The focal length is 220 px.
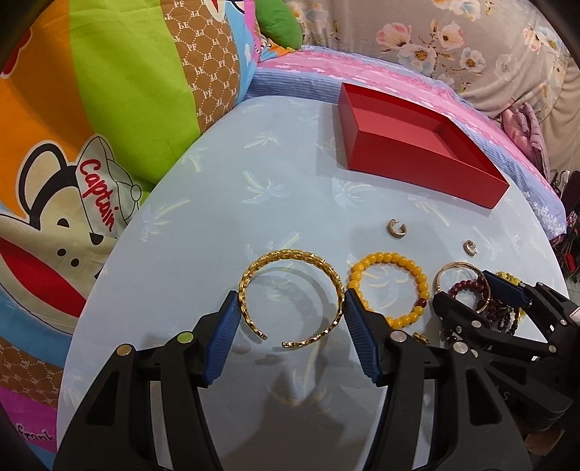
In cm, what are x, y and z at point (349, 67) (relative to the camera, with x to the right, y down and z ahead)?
(19.7, -55.9, 56.7)

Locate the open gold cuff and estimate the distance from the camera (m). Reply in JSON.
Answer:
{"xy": [290, 290], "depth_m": 0.141}

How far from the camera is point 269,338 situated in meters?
0.120

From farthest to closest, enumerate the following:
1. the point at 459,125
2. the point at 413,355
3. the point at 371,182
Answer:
1. the point at 459,125
2. the point at 371,182
3. the point at 413,355

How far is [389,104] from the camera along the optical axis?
35.0cm

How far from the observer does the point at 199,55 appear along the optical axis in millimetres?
208

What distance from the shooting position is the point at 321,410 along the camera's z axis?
0.095 m

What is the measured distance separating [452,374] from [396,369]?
0.021 metres

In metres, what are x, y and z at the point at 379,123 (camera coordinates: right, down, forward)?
(0.156, -0.196, 0.334)

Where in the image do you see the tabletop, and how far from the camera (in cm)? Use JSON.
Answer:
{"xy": [217, 203], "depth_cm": 18.1}

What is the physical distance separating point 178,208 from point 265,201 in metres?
0.076

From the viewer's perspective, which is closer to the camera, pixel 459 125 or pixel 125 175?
pixel 125 175

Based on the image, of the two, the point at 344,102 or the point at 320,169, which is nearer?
the point at 320,169

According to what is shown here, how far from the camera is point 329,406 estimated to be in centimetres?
9.7

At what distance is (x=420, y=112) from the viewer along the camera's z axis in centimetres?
34.5

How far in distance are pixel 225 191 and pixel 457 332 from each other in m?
0.213

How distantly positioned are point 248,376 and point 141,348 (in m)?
0.070

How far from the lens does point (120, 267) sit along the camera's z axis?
0.134 m

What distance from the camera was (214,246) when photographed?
15.5cm
